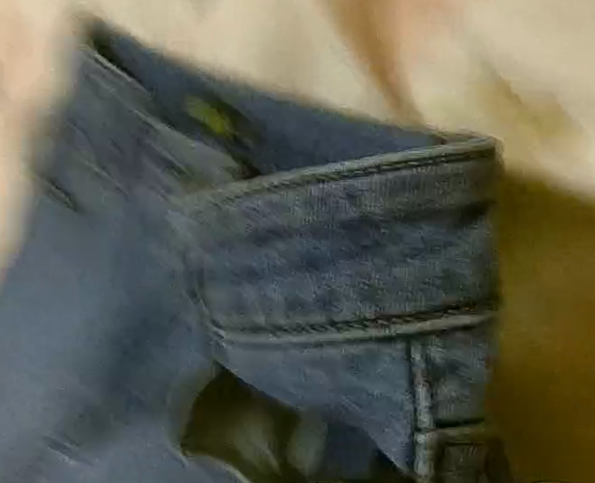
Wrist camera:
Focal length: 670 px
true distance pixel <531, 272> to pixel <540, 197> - 25 millimeters
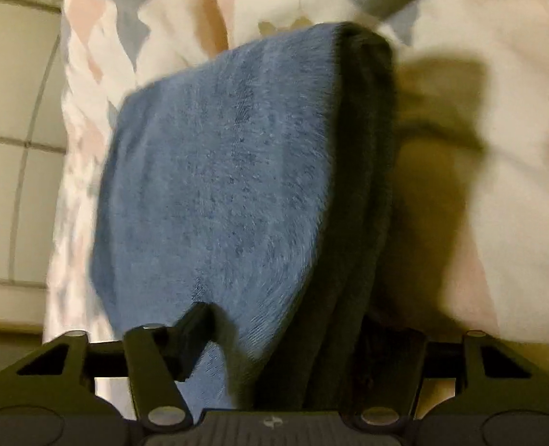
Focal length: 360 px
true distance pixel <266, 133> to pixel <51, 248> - 2151 millimeters
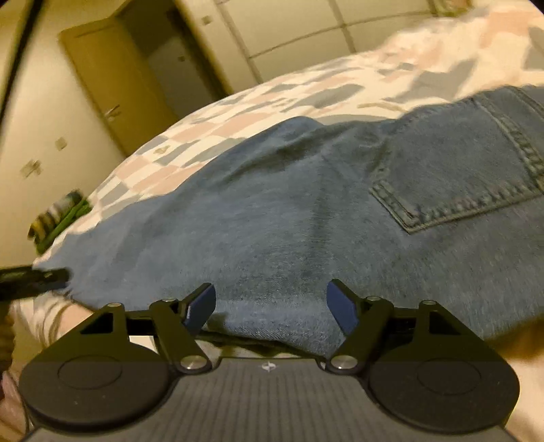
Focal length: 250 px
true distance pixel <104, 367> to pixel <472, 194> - 166 millimeters
